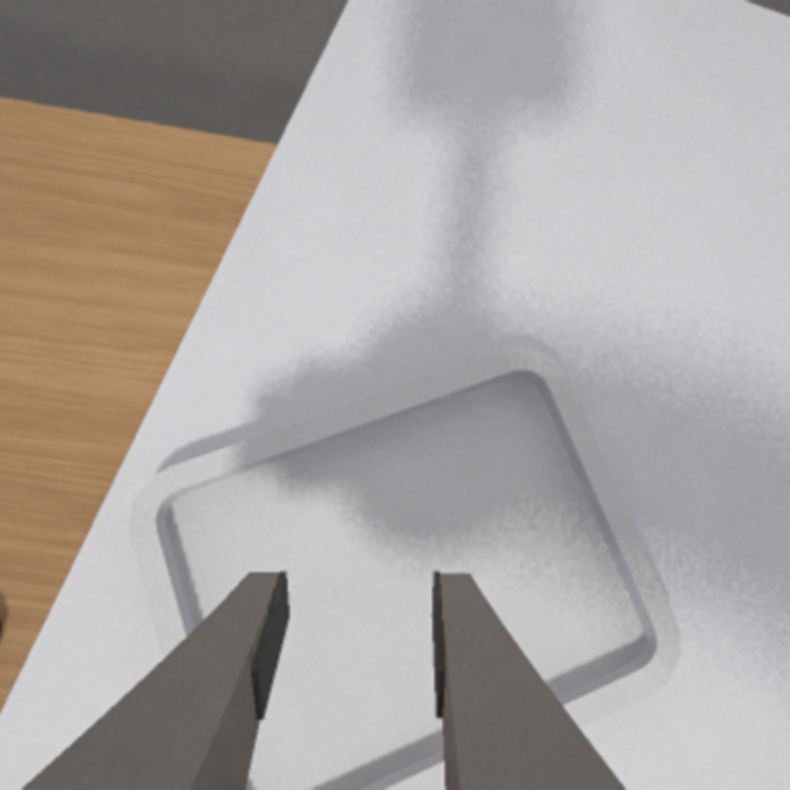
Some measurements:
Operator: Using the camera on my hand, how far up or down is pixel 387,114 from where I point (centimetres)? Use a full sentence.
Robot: The vertical component of pixel 387,114's offset from the gripper axis, in the wrist image, is 10.5 cm up.
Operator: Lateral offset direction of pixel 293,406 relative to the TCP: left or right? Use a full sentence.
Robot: The lateral correction needed for pixel 293,406 is to the left.
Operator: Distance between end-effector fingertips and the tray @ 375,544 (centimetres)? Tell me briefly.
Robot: Straight-line range from the fingertips to the tray: 7.0 cm.
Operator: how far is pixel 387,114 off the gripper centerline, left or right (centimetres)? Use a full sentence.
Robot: Lining my fingers up with pixel 387,114 takes a sideways move of 0.3 cm right.
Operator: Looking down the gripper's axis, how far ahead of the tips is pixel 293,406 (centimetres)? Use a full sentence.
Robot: Looking down the gripper's axis, the fingertips are behind pixel 293,406 by 9.3 cm.
